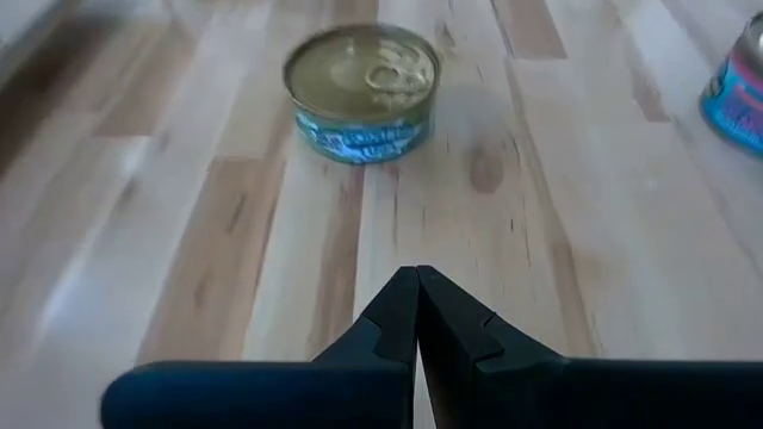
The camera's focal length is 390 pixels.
To pick up the can near (361, 72), how wide is it across (millimeters)?
=> 73
What is the distance between the camera and the can near (361, 72) (millimeters)?
=> 203
